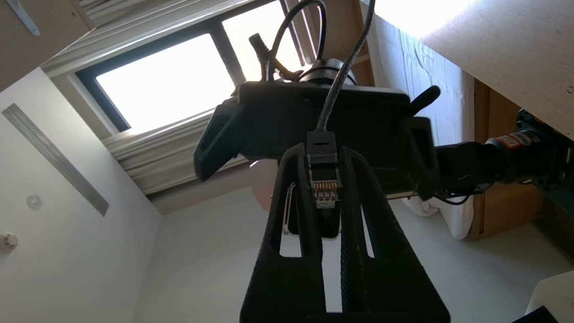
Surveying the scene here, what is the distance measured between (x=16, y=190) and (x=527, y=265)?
10.516 ft

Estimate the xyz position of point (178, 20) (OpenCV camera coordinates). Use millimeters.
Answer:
(-842, -1098, 2605)

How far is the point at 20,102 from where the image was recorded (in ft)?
7.754

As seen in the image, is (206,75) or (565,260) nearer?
(565,260)

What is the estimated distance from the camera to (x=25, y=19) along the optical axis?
0.835 meters

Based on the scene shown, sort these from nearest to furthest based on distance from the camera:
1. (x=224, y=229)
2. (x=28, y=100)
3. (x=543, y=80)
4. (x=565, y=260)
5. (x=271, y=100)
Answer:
(x=271, y=100), (x=543, y=80), (x=565, y=260), (x=28, y=100), (x=224, y=229)

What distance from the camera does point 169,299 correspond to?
2.655 m

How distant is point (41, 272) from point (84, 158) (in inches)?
39.98

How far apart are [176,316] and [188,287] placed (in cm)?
25.0

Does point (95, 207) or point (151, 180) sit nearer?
point (95, 207)

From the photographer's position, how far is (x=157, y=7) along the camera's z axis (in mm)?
2537

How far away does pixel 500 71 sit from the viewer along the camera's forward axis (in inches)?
21.08

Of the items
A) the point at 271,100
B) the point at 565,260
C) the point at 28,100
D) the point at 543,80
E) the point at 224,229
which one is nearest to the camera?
the point at 271,100

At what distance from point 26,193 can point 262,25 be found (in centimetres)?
210.6

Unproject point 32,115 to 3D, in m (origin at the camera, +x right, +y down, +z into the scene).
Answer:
(-1.826, -0.327, 2.416)

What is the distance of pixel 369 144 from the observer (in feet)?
0.696

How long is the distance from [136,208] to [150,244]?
379 mm

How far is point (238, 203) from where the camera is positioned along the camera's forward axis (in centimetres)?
339.3

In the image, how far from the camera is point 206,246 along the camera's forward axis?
301.6 centimetres

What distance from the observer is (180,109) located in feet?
10.205

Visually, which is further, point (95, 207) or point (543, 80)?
point (95, 207)

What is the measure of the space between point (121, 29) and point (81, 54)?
0.410 meters

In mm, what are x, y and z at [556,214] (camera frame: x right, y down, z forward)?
(1707, 333, 2020)
